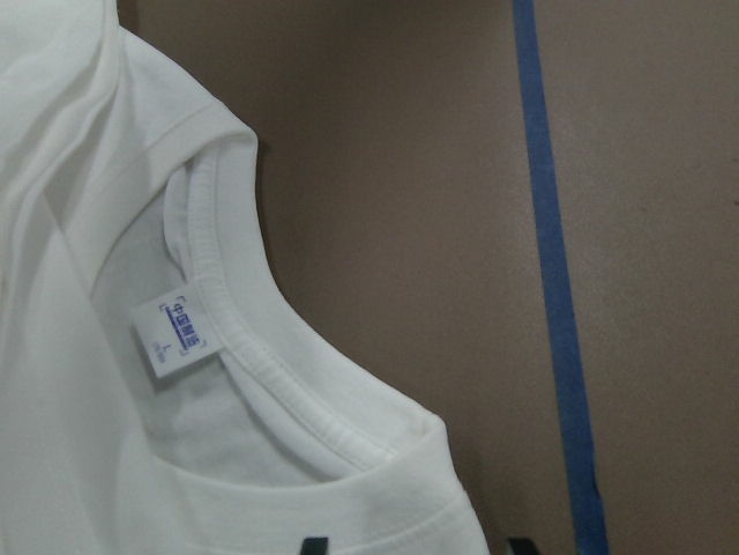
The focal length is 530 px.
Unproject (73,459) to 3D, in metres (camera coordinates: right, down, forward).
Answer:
(-0.101, 0.062, 0.181)

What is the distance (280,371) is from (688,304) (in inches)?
5.90

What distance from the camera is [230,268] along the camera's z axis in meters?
0.210

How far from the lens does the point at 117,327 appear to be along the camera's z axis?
0.202m

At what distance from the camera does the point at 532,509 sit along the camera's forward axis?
0.168 metres

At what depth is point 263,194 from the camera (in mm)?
227

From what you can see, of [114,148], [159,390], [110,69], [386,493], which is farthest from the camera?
[110,69]

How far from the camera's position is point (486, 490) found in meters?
0.171

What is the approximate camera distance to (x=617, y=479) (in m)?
0.170

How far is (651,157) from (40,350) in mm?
254

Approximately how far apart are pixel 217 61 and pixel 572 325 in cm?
20.4

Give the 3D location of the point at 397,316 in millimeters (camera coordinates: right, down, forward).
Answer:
(10, 15, 198)

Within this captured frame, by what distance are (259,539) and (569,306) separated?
0.133 meters

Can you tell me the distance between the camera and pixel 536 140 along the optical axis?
0.229m

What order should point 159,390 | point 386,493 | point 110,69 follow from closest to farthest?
point 386,493
point 159,390
point 110,69

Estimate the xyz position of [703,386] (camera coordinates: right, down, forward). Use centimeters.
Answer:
(11.3, 3.8, 18.1)

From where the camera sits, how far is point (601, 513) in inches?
6.56

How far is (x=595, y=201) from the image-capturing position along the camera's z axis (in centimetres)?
21.4

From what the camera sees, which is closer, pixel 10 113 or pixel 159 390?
pixel 159 390

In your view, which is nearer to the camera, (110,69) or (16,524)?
(16,524)

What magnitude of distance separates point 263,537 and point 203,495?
0.024m
